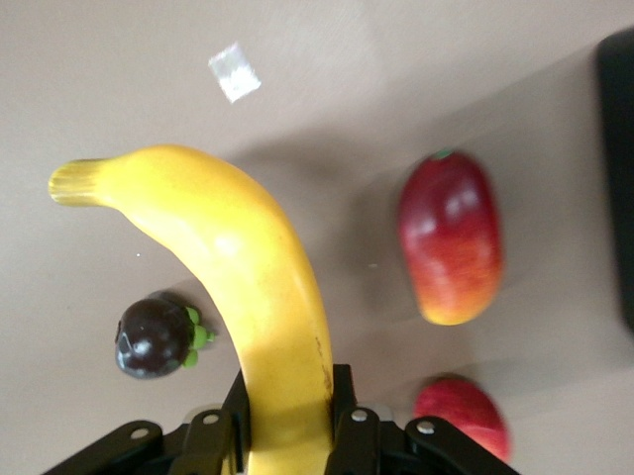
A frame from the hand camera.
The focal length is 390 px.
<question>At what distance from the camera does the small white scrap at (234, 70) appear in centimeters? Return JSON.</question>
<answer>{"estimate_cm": 25.1}</answer>
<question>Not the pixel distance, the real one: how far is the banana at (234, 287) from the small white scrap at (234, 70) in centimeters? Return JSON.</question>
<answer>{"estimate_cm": 18.4}</answer>
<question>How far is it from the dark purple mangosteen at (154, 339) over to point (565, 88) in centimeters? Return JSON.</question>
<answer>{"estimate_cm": 32.8}</answer>
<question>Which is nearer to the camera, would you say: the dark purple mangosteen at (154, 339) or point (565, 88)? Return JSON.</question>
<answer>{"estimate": "point (565, 88)"}</answer>
